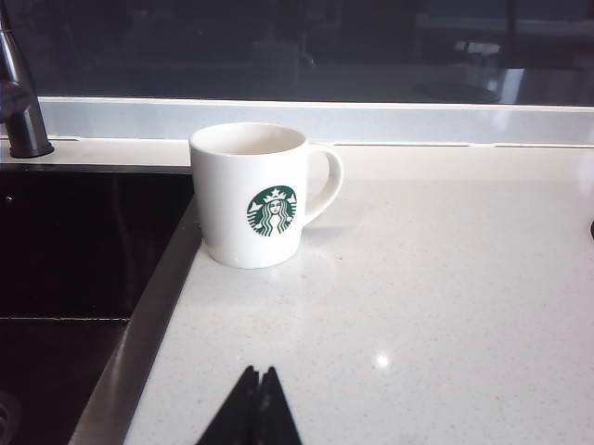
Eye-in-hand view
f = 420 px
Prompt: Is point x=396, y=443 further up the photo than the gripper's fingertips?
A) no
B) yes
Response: A

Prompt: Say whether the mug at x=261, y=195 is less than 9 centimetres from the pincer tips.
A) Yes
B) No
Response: B

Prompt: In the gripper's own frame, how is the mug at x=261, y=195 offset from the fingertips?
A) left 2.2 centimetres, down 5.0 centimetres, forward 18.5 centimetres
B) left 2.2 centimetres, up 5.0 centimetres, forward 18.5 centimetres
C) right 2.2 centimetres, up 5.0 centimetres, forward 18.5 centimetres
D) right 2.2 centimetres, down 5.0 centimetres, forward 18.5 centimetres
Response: A

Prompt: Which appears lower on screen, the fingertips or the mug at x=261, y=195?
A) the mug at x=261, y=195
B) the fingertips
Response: B

